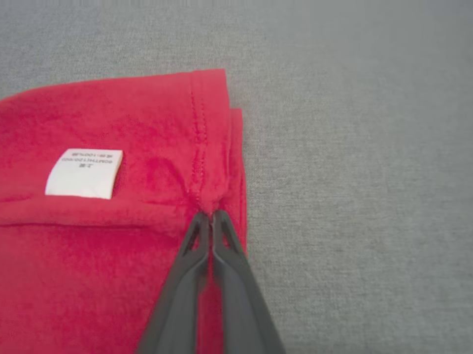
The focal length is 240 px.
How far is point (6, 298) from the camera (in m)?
0.10
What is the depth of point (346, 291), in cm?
10.1
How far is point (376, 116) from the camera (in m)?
0.13
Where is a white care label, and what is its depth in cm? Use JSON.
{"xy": [85, 173], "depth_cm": 10.4}
